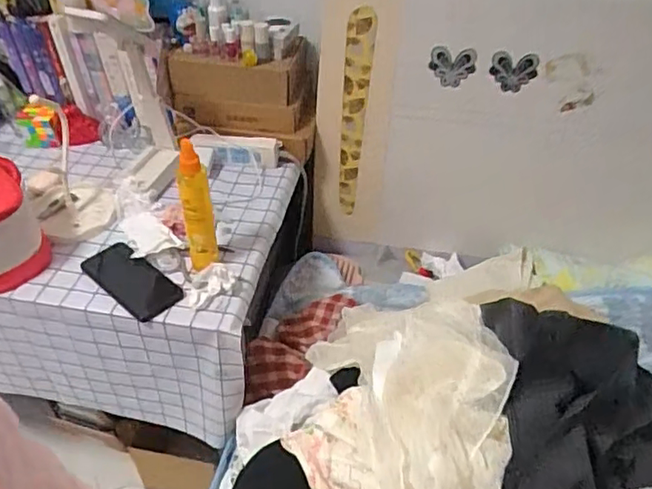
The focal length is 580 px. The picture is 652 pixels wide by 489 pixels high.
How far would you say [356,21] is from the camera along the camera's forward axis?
1016 mm

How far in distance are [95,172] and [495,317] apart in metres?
0.75

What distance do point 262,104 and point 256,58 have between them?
0.09 m

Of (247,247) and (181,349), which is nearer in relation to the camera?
(181,349)

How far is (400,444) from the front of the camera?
0.59 metres

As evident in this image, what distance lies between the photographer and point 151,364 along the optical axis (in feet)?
2.87

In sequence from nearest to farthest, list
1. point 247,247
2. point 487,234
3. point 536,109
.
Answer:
point 247,247 < point 536,109 < point 487,234

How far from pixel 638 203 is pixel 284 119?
2.268 feet

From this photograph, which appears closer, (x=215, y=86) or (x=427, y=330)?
(x=427, y=330)

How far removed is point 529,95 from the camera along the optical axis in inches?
40.00

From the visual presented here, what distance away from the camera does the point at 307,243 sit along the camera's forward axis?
4.179 ft

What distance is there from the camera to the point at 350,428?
2.127ft

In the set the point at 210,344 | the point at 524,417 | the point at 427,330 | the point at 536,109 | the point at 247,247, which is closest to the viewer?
the point at 524,417

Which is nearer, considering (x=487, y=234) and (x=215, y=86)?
(x=215, y=86)

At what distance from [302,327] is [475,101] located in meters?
0.51

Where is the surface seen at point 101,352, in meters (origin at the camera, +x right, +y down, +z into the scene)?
(-0.337, 0.162, 0.875)

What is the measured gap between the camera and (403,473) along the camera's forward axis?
1.884 feet

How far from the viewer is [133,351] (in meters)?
0.86

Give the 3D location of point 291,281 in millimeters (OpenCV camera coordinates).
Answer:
(-68, 72, 1141)

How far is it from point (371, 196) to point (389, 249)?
0.421 feet

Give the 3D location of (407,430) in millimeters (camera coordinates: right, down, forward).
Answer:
(83, 190, 594)

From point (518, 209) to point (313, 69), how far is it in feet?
1.63

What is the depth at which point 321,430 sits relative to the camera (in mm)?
689
